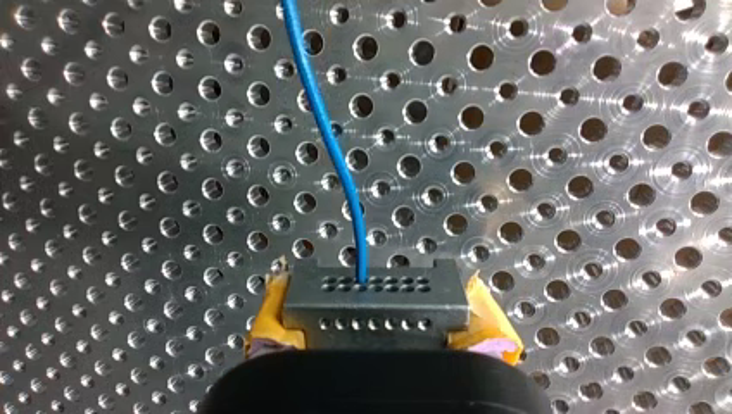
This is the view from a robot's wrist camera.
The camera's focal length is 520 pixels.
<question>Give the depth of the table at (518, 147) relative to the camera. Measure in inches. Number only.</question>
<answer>7.2</answer>
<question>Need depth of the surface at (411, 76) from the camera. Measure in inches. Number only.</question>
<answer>7.2</answer>
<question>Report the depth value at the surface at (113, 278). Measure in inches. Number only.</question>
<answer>9.5</answer>
